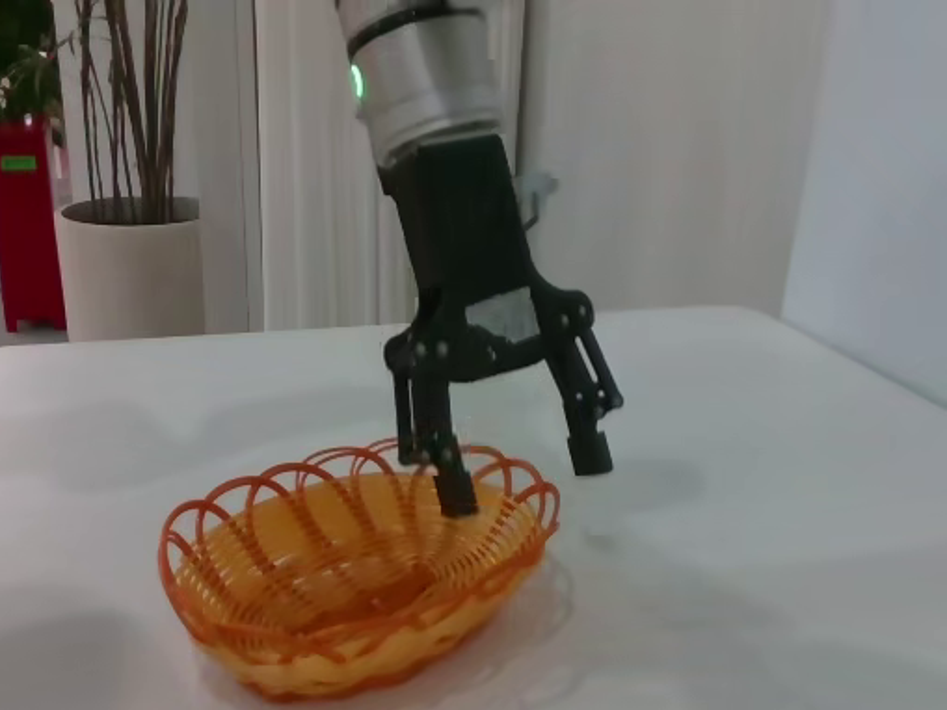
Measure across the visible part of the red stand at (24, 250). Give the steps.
Actual size: about 54.3 cm
Edges: (12, 122), (32, 324)
Apparent size = sqrt((32 - 12)^2 + (324 - 122)^2) = 203 px
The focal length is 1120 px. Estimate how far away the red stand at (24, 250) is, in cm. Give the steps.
Depth = focal length * actual size / apparent size = 1120 * 54.3 / 203 = 299.6 cm
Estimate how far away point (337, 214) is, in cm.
173.2
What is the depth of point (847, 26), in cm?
73.8
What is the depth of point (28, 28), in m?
3.088
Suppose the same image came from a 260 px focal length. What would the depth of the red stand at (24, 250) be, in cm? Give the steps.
Depth = focal length * actual size / apparent size = 260 * 54.3 / 203 = 69.5 cm
